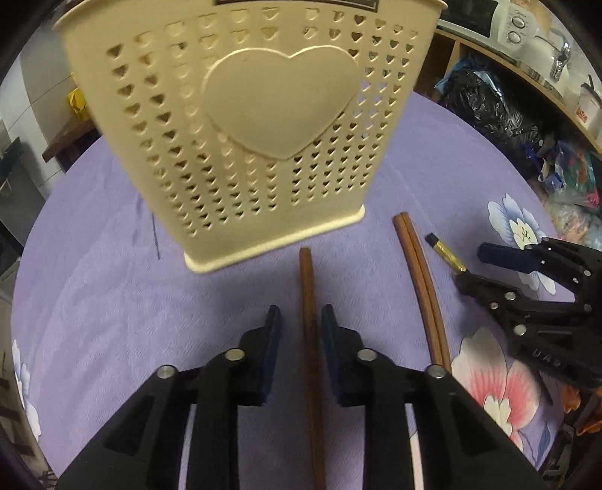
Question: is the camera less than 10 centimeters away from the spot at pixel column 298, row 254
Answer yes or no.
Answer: no

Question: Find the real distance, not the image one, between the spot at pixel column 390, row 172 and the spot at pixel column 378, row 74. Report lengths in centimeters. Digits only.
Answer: 14.1

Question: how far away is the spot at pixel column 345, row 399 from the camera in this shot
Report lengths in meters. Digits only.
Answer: 0.064

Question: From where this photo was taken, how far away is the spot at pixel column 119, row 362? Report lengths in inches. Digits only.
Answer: 4.0

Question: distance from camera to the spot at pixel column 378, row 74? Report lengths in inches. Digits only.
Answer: 2.7

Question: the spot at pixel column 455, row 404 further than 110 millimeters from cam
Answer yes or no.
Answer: no

